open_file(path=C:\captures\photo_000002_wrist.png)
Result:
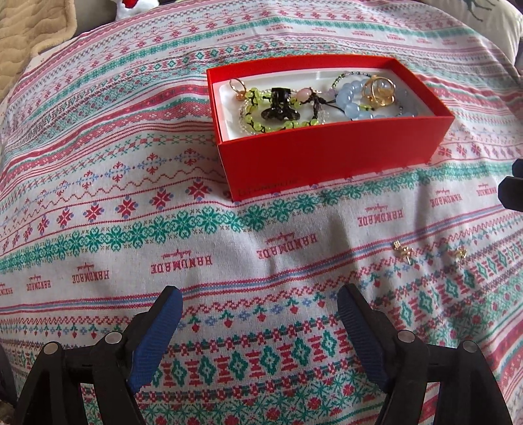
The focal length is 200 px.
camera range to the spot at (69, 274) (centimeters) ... 13.5
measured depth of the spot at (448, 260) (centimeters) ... 14.1
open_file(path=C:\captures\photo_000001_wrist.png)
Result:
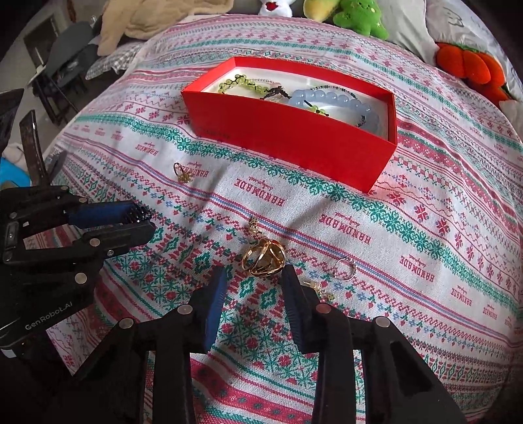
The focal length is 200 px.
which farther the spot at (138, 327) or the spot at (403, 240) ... spot at (403, 240)
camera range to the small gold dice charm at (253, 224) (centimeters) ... 14.9
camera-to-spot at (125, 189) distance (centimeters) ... 16.7
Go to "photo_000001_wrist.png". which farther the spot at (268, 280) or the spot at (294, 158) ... spot at (294, 158)
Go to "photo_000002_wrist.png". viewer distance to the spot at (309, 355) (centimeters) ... 12.0
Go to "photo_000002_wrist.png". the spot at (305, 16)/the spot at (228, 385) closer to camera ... spot at (228, 385)
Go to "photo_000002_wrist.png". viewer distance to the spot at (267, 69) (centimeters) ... 17.1
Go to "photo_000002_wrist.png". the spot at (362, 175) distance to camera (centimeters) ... 17.2
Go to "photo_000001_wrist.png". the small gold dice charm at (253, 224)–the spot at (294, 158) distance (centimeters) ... 6.7
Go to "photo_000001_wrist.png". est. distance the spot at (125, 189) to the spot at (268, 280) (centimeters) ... 15.9
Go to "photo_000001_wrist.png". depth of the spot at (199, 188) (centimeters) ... 16.6
